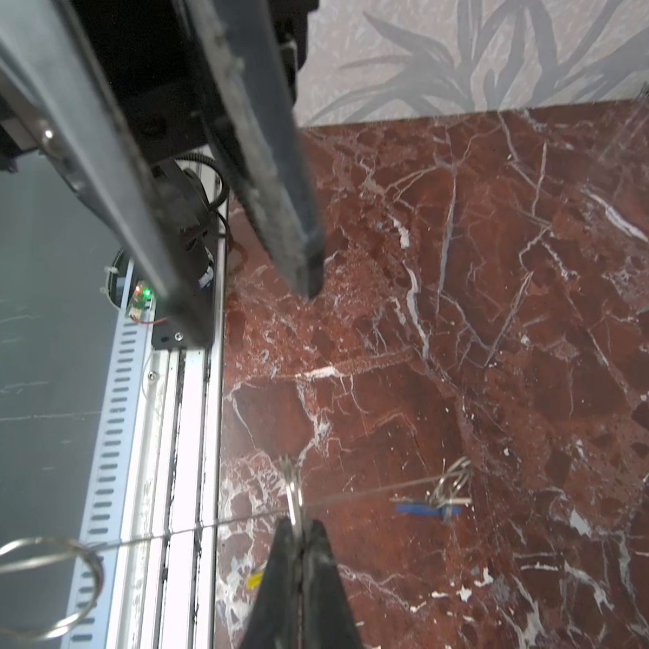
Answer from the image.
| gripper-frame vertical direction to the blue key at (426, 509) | down |
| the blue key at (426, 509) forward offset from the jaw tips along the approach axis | 17.4 centimeters |
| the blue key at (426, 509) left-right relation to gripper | right |
